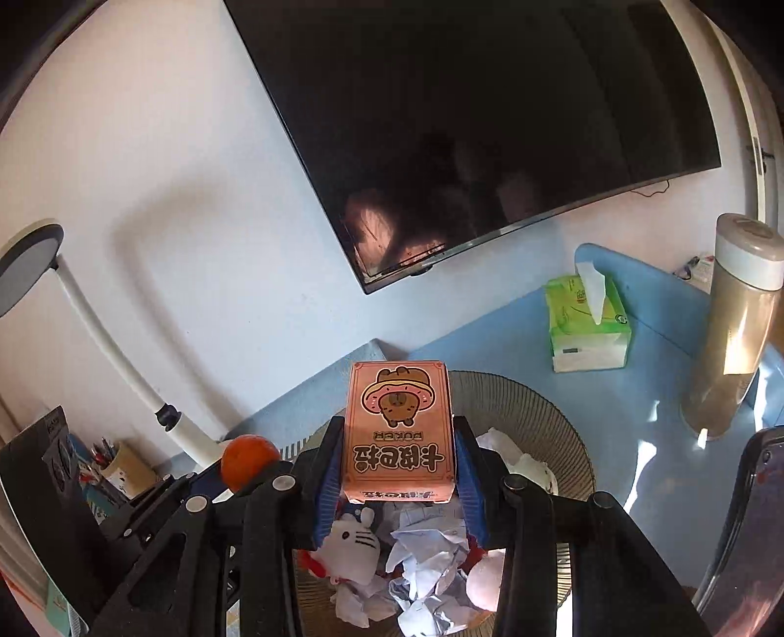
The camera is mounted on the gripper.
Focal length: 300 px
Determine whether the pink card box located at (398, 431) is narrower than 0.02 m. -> no
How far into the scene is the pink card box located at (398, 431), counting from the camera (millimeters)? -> 108 mm
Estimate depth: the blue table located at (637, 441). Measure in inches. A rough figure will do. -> 8 in
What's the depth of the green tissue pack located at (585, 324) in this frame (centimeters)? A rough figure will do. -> 28 cm
